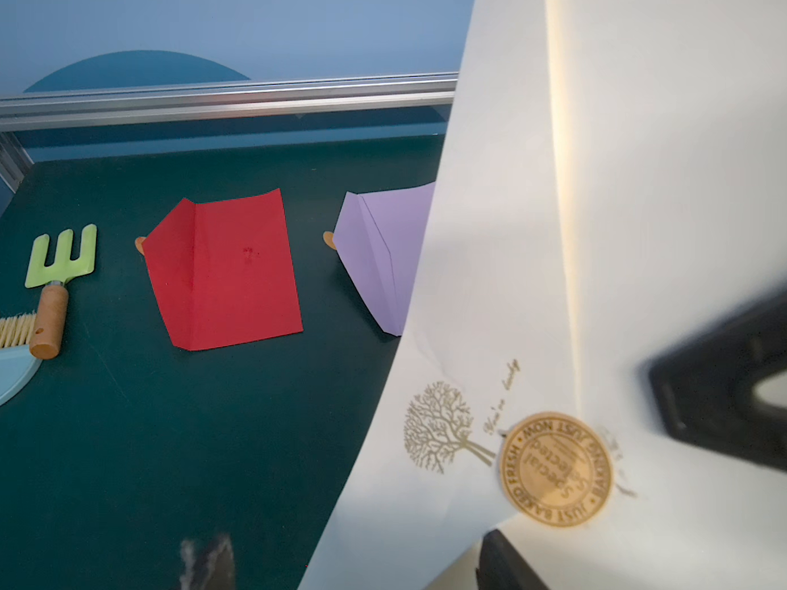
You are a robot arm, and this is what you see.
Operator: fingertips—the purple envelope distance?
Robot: Approx. 0.409 meters
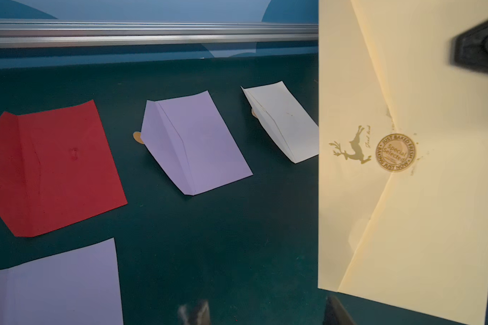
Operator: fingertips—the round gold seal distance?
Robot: Approx. 0.122 meters
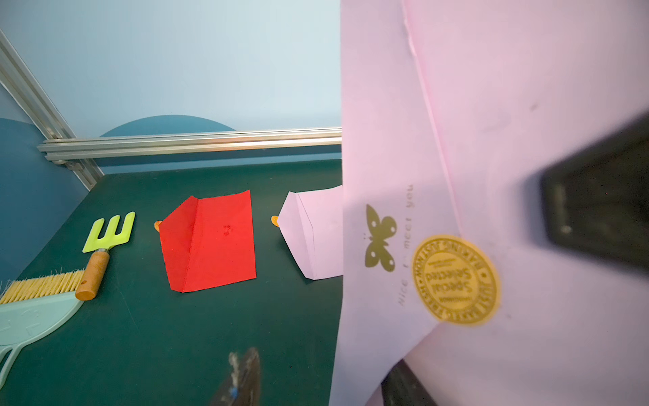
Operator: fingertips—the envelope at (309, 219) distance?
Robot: Approx. 0.352 meters
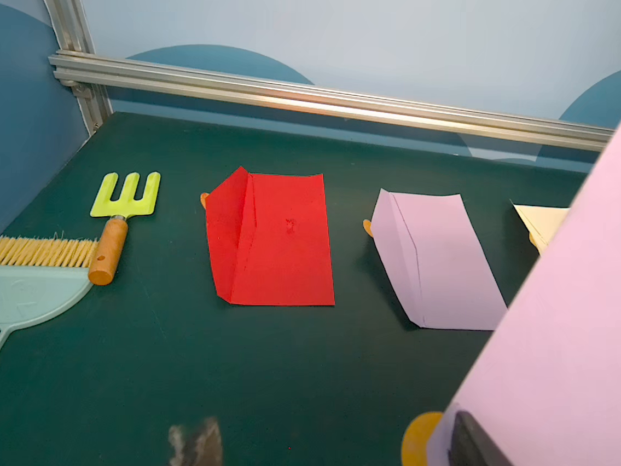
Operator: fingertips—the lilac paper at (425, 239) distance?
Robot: Approx. 0.389 meters
